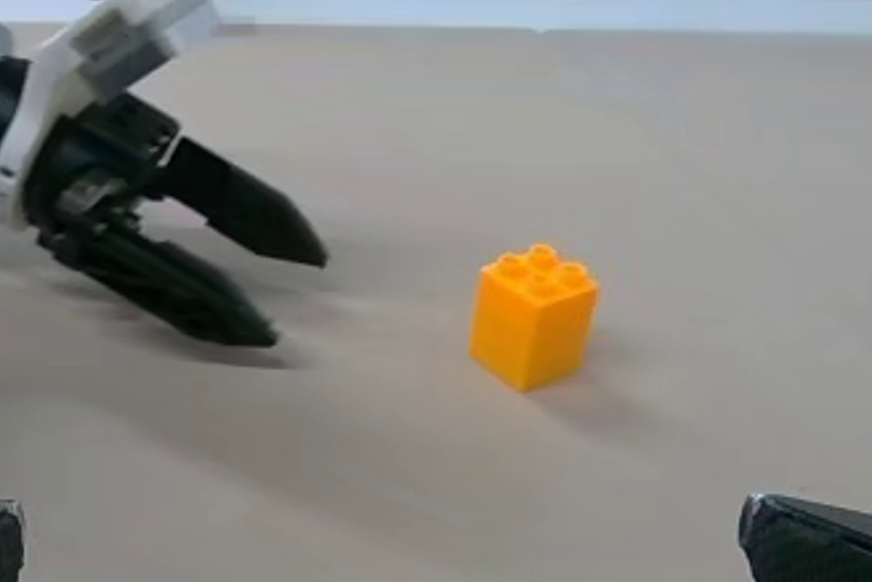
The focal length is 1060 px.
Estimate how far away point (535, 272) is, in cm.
37.4
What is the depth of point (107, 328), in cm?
39.4
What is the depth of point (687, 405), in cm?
37.9
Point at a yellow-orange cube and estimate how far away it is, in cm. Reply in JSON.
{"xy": [538, 298], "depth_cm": 36.1}
